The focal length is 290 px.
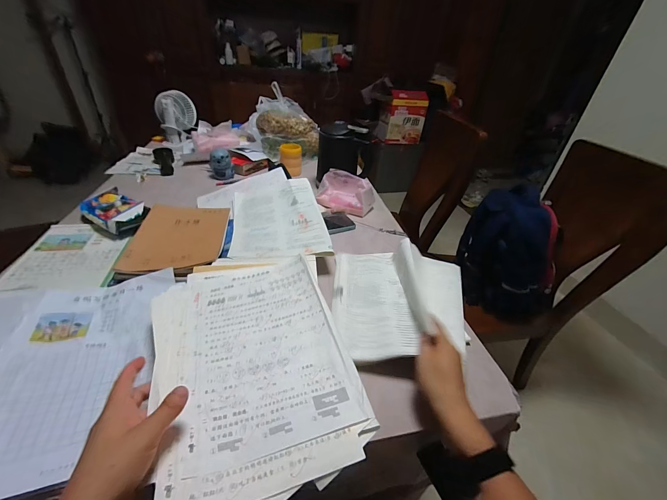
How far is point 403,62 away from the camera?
2.459 m

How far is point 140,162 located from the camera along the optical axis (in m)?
1.009

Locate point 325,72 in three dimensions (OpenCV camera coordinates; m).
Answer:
(-0.068, -1.556, 2.512)

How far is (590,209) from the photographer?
0.901 m

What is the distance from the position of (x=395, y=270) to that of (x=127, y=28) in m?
2.450

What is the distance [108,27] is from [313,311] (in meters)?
2.516

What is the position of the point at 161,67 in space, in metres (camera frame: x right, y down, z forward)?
(-1.243, -1.313, 2.065)

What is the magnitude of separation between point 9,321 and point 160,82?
2.314 metres

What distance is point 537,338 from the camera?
1.071m

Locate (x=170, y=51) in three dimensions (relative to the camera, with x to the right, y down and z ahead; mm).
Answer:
(-1160, -1418, 2042)

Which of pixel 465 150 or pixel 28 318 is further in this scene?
pixel 465 150

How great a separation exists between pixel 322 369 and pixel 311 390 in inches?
1.22

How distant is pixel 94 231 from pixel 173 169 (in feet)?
1.278

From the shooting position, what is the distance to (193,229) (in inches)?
24.93

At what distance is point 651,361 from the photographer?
1.350m

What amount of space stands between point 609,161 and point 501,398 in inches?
33.08

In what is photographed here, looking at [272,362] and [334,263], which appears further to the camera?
[334,263]

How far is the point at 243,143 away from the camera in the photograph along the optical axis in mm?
1097

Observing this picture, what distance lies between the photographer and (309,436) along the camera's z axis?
1.015ft

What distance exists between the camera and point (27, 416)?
338 millimetres

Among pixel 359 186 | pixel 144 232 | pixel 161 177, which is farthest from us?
pixel 161 177

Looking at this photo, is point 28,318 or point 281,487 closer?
point 281,487

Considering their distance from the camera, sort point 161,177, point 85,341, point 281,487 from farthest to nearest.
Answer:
point 161,177, point 85,341, point 281,487
